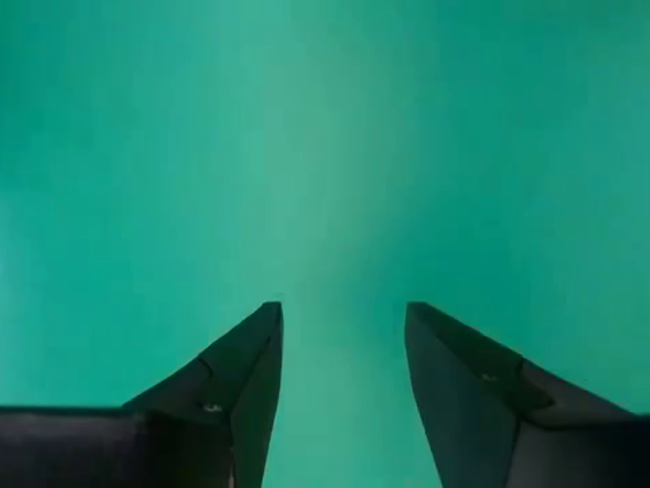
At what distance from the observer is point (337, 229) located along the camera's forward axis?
0.199m

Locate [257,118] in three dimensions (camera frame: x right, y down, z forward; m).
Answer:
(-0.032, -0.059, 0.204)

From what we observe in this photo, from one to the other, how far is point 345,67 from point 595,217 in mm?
121

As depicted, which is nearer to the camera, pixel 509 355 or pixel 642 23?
pixel 509 355

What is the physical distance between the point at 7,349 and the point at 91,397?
57 millimetres

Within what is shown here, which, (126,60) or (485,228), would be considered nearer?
(485,228)

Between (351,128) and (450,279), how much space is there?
0.260 ft

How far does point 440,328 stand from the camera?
90 mm

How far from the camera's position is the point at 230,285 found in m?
0.205

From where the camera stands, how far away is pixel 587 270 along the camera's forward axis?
18.6cm

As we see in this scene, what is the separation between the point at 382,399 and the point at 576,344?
3.24 inches

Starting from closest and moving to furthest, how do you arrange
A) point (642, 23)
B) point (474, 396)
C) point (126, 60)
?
point (474, 396) → point (642, 23) → point (126, 60)

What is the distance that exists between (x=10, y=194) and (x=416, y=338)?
234 mm

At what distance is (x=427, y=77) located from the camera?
0.194 m

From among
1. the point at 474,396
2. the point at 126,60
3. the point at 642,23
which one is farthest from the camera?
the point at 126,60

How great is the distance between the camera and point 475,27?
0.191 m

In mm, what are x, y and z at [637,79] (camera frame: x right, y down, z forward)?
(123, -65, 183)

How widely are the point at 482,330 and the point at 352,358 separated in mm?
57

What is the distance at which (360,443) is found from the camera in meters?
0.197

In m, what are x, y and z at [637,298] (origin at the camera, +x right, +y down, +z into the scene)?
(0.123, 0.022, 0.183)

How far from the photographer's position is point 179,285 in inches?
8.24

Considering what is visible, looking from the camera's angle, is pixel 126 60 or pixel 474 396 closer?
pixel 474 396

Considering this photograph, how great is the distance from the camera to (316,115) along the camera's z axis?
0.200 metres
